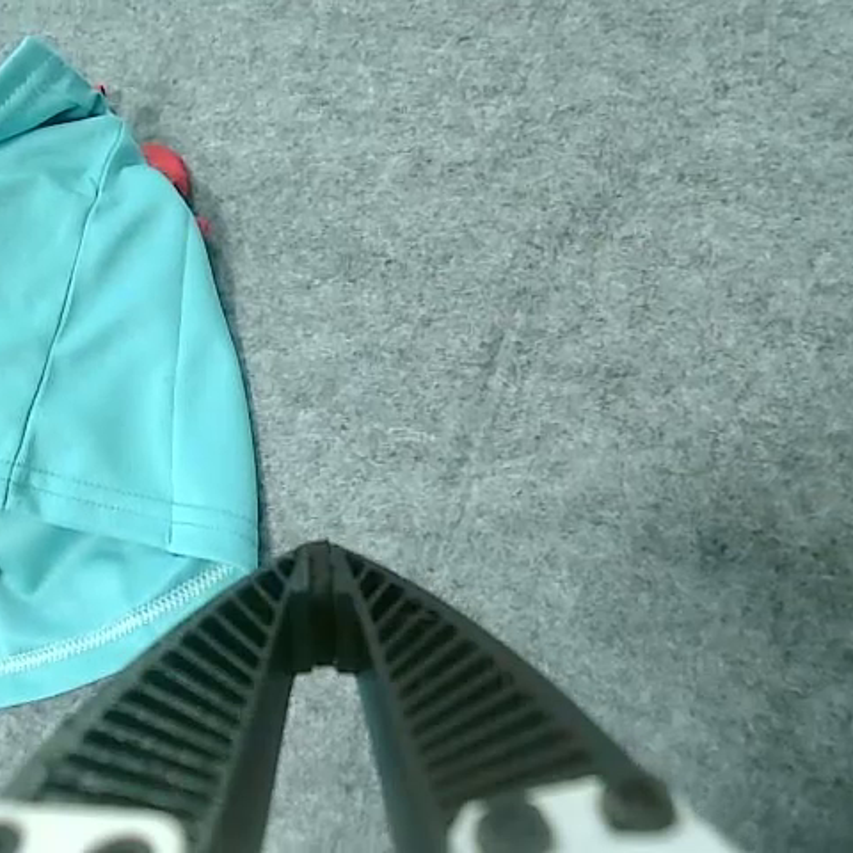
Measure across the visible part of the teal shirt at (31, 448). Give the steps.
Physical size ≈ 23.6 cm
Endpoints: (12, 51), (43, 697)
Size in the image = sqrt((43 - 12)^2 + (697 - 51)^2) = 647 px
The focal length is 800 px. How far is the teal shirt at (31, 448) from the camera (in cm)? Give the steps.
Depth = focal length * physical size / size in the image = 800 * 23.6 / 647 = 29.2 cm
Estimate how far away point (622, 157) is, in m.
0.30
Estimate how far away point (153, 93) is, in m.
0.36
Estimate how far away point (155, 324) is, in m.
0.31
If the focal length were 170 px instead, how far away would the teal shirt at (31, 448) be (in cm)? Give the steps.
Depth = focal length * physical size / size in the image = 170 * 23.6 / 647 = 6.2 cm
